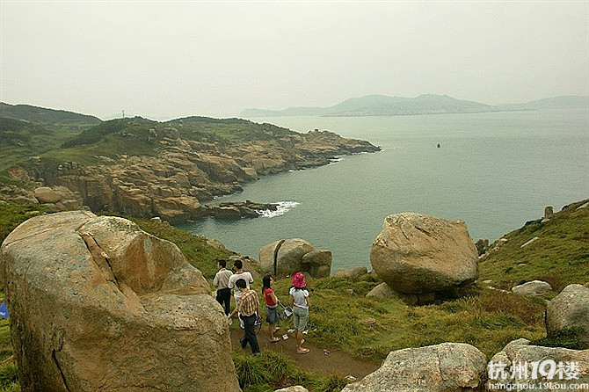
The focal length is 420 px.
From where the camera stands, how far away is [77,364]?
7.71 m

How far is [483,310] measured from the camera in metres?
19.5

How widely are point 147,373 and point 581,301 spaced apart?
11577 millimetres

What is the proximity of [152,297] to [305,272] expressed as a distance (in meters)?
22.1

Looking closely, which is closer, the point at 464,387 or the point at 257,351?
the point at 464,387

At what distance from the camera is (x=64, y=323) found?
25.2 ft

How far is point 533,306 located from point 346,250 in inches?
1532

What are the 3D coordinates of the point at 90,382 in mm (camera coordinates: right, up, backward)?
(-3774, -3450, -7730)

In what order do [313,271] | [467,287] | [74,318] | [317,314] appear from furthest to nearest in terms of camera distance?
[313,271] → [467,287] → [317,314] → [74,318]

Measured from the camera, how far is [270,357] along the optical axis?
12.2 m

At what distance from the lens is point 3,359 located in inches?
464

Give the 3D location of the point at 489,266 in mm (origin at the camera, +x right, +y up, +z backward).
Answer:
(16309, -5927, -35062)

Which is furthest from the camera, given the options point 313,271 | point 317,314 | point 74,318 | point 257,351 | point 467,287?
point 313,271

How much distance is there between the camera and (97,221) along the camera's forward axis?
959 centimetres

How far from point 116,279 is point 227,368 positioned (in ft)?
10.2

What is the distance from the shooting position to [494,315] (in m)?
18.4

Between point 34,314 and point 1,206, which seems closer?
point 34,314

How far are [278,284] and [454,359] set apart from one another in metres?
17.3

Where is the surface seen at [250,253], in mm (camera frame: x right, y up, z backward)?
(-6318, -8360, -60781)

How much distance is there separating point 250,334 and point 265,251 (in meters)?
18.8

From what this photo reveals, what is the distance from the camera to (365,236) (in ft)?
210

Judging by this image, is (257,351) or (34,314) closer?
(34,314)

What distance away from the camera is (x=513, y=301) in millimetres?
20547
